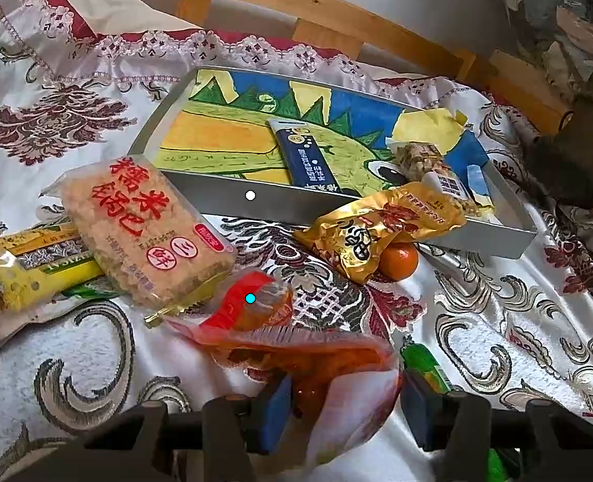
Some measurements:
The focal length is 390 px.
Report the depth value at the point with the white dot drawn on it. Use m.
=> roughly 0.266 m
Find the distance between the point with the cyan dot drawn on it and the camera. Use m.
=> roughly 0.186 m
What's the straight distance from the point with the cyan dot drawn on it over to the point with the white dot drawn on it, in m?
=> roughly 0.101 m
